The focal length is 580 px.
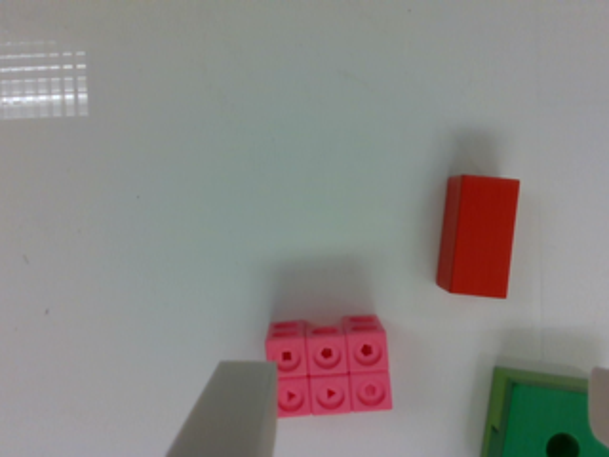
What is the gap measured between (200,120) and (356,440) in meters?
0.19

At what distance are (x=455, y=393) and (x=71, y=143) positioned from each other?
0.811 ft

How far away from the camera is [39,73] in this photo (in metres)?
0.31

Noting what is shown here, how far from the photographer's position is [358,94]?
312 millimetres

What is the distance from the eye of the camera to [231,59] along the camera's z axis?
31.1 cm

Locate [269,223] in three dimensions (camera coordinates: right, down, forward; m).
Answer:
(-0.020, -0.002, 0.316)

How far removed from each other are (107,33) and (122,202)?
89 millimetres

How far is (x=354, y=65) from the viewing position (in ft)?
1.02

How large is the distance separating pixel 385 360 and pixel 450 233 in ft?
0.24

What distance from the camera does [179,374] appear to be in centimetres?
32.0

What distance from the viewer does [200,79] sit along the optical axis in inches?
12.27

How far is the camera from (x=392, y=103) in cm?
31.2

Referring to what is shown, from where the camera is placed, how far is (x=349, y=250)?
1.039ft

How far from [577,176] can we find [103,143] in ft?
0.83

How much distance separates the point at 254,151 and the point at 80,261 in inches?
4.36

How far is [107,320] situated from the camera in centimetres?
31.9

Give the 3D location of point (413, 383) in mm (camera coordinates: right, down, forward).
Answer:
(59, 86, 321)

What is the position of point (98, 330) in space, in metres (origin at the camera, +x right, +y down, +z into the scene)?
(-0.113, 0.056, 0.319)
